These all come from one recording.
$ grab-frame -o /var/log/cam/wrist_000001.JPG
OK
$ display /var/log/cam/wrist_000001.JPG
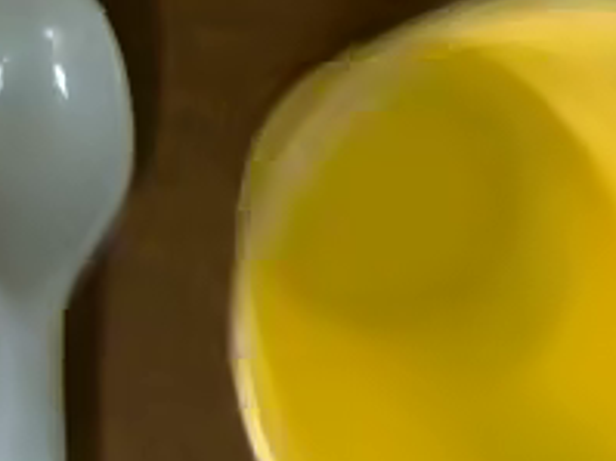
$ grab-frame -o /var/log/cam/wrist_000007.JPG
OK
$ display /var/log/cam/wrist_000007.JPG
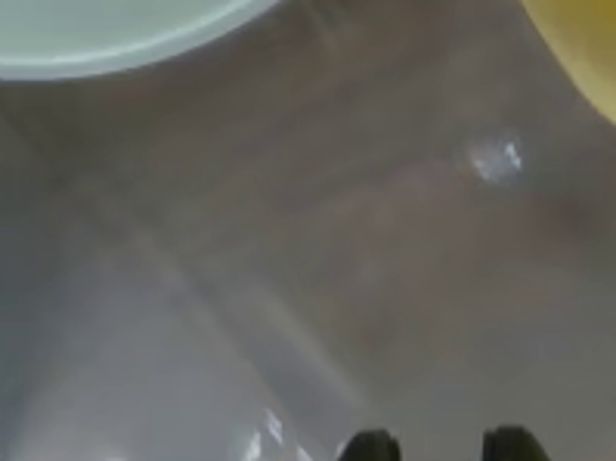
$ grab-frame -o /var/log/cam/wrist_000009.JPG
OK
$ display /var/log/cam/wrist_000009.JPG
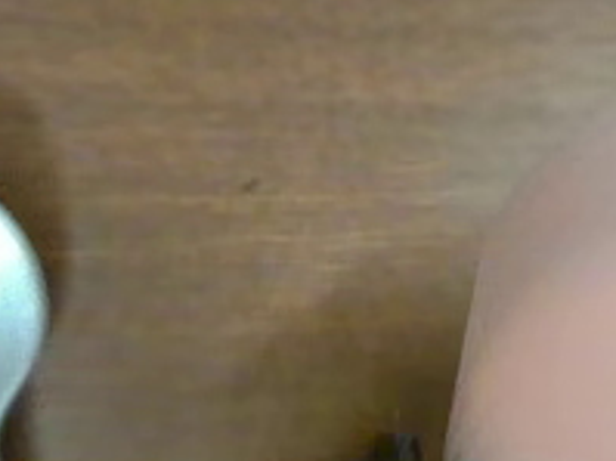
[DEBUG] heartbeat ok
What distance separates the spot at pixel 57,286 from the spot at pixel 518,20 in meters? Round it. 0.10
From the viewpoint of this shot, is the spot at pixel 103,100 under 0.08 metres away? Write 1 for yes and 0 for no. 0
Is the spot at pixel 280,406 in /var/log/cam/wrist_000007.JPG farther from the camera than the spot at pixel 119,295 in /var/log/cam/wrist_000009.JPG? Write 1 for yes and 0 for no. 1
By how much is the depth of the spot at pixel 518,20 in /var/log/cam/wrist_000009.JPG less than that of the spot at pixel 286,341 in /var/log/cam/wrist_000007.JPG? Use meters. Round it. 0.06
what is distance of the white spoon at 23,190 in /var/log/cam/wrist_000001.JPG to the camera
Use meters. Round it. 0.18
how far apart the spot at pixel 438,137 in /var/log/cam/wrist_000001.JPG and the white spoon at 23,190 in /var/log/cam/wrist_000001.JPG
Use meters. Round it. 0.07
